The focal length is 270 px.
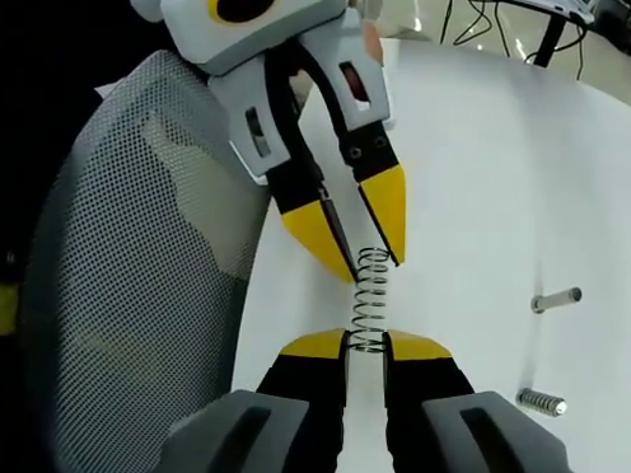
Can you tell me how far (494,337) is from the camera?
17.7 cm

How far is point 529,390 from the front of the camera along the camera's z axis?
0.483ft

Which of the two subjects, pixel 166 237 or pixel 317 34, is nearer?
pixel 317 34

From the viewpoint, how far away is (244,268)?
27.2 centimetres

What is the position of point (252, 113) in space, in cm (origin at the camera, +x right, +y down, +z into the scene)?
(-3.4, -6.1, 12.4)

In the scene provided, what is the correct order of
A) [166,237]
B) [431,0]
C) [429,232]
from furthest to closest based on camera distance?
[431,0], [429,232], [166,237]

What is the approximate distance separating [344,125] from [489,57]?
1.259 feet

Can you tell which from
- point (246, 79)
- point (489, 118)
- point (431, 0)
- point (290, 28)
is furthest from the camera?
point (431, 0)

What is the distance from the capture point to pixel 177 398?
7.53 inches

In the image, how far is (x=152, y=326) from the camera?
0.18 meters

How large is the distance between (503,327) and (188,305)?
0.889ft

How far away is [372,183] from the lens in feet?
0.39

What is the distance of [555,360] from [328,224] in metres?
0.24

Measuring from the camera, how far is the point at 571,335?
0.501 ft

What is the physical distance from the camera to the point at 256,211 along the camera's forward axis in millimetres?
280

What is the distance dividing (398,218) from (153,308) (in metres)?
0.20

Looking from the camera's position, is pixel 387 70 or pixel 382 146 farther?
pixel 387 70

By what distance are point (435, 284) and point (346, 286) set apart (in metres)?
0.07

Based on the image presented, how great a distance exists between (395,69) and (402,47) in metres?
0.07

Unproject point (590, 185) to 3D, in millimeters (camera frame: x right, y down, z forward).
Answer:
(326, -55, 190)

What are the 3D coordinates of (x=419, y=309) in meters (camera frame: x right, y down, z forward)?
(0.082, 0.061, 0.201)

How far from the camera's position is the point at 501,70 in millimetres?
276

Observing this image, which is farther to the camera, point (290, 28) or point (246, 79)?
point (246, 79)
